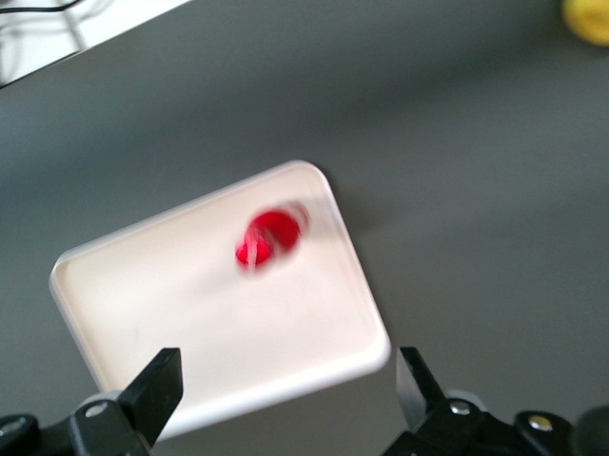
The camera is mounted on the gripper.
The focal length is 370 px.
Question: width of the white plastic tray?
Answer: About 15.2 in

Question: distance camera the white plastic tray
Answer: About 18.2 in

